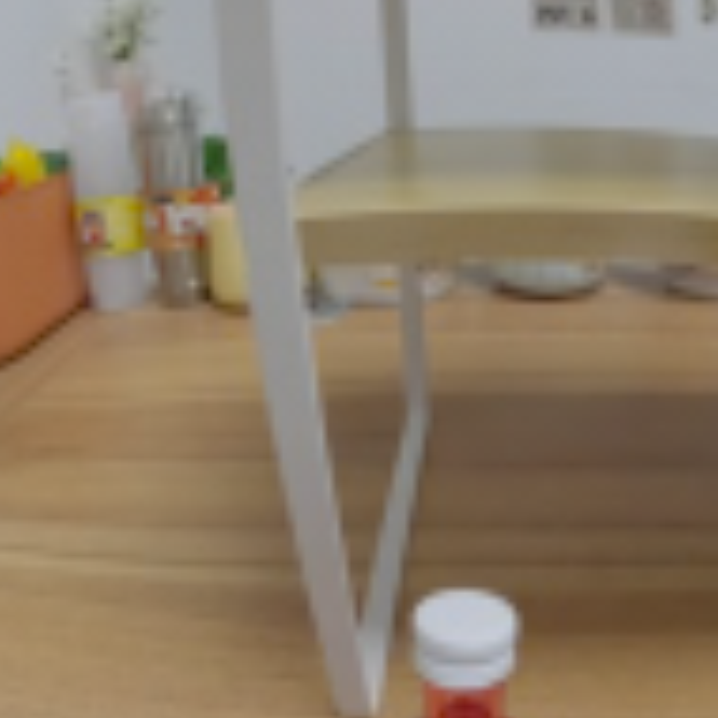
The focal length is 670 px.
(1) between the spot at pixel (192, 540) and the spot at pixel (638, 668) which is further from camera
Solution: The spot at pixel (192, 540)
(2) between the spot at pixel (442, 381) and the spot at pixel (102, 638) which is further from camera
Solution: The spot at pixel (442, 381)
(3) between the spot at pixel (510, 26) and the spot at pixel (502, 192) which is further from camera
Solution: The spot at pixel (510, 26)
(4) What depth would a depth sensor at the camera report for the spot at pixel (290, 366) in centimetres? Round it.
Solution: About 14 cm
(5) What distance is there between the spot at pixel (192, 540) and the spot at pixel (442, 381) in centimetres? Round it.
Solution: About 19 cm
